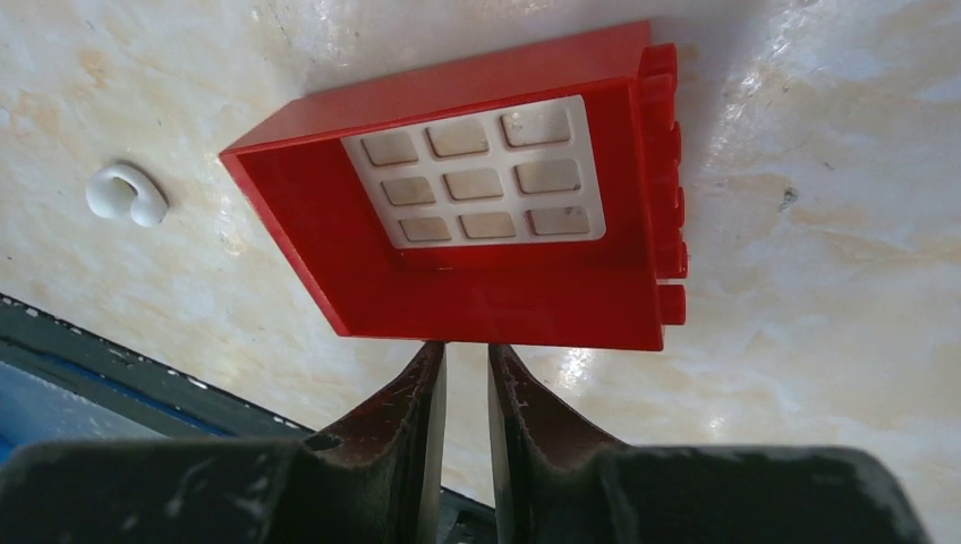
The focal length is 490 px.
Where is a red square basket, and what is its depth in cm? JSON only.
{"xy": [499, 300], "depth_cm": 13.7}
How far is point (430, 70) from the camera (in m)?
0.118
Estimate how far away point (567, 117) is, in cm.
11.3
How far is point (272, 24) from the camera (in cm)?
12.7
